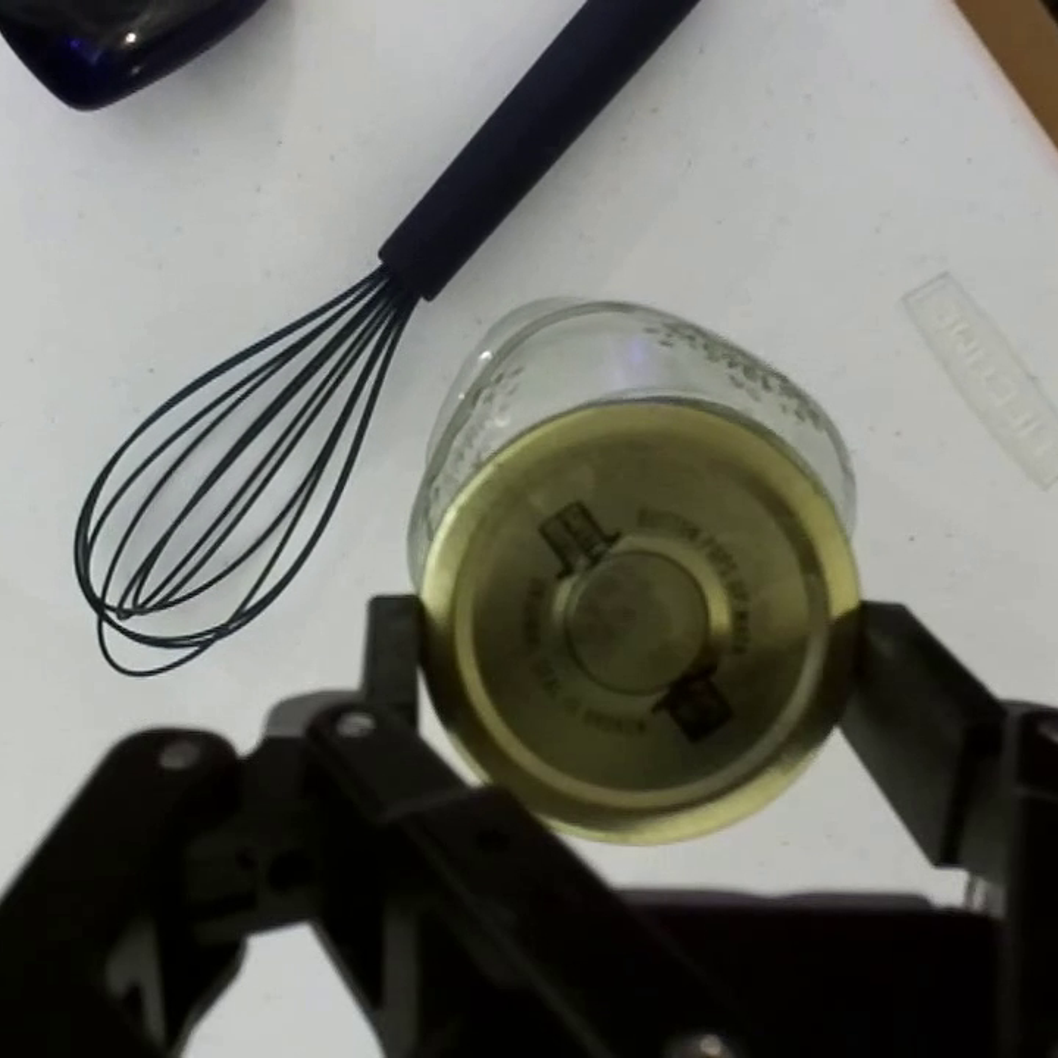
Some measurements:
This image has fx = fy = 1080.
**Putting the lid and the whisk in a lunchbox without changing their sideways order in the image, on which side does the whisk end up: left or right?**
left

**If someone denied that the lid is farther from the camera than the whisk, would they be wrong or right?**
right

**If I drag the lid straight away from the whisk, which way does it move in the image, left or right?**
right

